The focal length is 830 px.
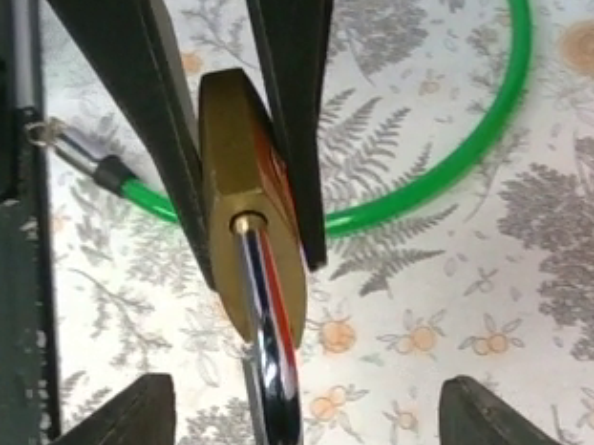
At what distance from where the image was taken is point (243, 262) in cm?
15.0

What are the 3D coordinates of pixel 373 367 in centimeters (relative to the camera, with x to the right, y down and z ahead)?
(3.8, 7.3, 40.8)

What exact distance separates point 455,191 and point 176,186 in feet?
0.953

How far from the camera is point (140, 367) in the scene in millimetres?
441

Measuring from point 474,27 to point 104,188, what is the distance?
0.785 ft

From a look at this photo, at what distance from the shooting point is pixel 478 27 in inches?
19.63

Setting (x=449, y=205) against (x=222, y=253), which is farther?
(x=449, y=205)

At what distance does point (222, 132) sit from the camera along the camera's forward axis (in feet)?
0.538

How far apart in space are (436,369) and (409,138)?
13.9cm

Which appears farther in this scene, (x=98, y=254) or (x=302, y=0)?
(x=98, y=254)

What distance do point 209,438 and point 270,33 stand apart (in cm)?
29.0

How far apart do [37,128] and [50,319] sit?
0.137m

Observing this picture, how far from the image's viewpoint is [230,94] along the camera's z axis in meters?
0.172

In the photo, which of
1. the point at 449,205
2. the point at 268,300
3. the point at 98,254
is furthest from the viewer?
the point at 98,254

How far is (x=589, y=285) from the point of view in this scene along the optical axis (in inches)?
15.81

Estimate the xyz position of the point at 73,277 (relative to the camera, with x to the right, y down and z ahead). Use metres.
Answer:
(-0.129, 0.033, 0.481)

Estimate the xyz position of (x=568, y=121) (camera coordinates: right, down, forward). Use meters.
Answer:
(0.147, -0.054, 0.451)

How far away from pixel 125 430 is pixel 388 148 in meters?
0.375

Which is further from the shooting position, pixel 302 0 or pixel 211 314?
pixel 211 314

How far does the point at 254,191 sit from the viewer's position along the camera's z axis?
5.90 inches

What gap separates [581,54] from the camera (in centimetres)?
47.1

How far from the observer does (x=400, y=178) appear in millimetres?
460

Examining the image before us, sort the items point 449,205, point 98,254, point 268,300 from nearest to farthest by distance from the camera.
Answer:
point 268,300, point 449,205, point 98,254
